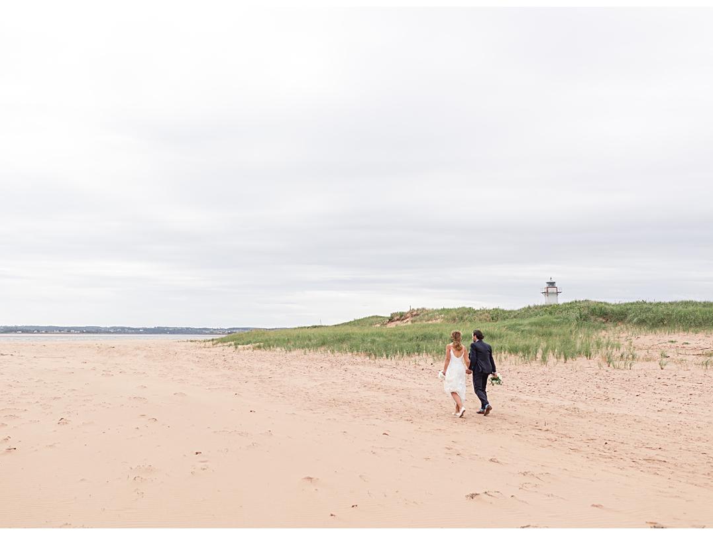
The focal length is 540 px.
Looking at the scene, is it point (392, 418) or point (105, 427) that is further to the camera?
point (392, 418)

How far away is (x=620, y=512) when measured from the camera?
5486 millimetres

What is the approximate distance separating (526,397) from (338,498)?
859 cm

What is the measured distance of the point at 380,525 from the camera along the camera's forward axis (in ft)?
16.9

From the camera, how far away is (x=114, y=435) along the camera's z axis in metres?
7.82

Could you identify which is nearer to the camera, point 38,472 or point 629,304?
point 38,472

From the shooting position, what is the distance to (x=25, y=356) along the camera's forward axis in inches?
860

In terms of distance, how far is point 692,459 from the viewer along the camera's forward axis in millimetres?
7807

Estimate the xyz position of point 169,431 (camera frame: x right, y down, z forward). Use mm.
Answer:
(-2870, 2521, 8175)

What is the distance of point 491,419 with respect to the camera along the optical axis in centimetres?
1049

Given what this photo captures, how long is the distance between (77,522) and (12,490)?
4.23 ft

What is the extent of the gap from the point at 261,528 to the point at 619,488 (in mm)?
4115

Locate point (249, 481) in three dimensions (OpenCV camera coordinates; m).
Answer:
(-1.21, 2.43, 6.05)

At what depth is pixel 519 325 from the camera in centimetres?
2992

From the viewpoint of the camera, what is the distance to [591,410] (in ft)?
37.8

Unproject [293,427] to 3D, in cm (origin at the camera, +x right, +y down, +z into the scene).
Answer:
(-106, 267, 890)

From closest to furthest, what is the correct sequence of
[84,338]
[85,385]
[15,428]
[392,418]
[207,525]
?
[207,525] < [15,428] < [392,418] < [85,385] < [84,338]

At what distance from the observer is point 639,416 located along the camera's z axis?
35.5ft

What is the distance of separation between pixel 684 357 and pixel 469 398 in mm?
10449

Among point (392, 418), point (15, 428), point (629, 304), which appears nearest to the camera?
point (15, 428)

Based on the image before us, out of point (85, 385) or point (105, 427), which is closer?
point (105, 427)

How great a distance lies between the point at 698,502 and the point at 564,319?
84.7ft

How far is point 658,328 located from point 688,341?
3.93 metres
